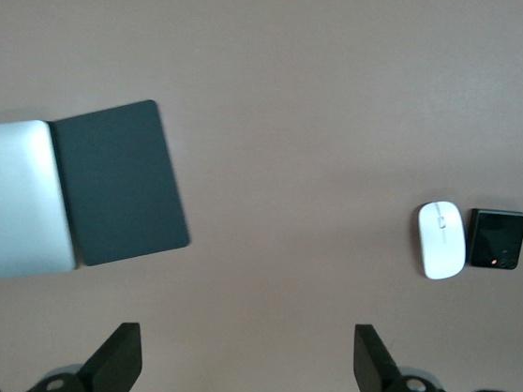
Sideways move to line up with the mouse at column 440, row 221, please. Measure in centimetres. 24.5 cm right
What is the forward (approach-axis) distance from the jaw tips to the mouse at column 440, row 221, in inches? about 13.3 in
